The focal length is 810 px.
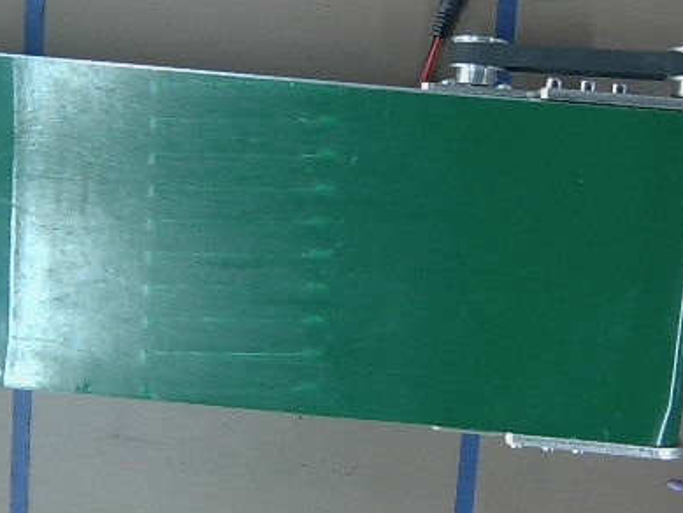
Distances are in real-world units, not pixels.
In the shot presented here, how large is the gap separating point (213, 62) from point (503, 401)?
225 millimetres

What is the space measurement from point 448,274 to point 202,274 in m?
0.11

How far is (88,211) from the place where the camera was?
377mm

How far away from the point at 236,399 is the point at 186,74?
14.8 cm

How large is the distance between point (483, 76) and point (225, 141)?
0.12 m

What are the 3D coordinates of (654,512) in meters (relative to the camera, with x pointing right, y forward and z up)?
(0.170, 0.435, -0.140)

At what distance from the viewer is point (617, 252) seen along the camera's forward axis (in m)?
0.35

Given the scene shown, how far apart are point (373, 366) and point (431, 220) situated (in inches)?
2.81

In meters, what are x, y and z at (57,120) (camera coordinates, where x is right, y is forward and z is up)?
(-0.126, 0.372, 0.061)

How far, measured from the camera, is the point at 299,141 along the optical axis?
36.2cm

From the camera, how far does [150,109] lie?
368 millimetres

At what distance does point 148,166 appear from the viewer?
0.37 metres

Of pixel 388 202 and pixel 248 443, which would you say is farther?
pixel 248 443

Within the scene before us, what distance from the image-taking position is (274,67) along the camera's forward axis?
423 millimetres

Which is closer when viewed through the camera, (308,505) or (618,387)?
(618,387)

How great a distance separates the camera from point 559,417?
36.4 centimetres

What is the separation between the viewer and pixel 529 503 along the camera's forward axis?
0.44 m

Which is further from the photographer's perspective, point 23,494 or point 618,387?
point 23,494

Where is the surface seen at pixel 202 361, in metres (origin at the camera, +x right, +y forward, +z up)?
(-0.063, 0.378, -0.048)

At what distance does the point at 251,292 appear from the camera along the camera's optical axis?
0.37 m

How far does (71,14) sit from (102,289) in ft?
0.50
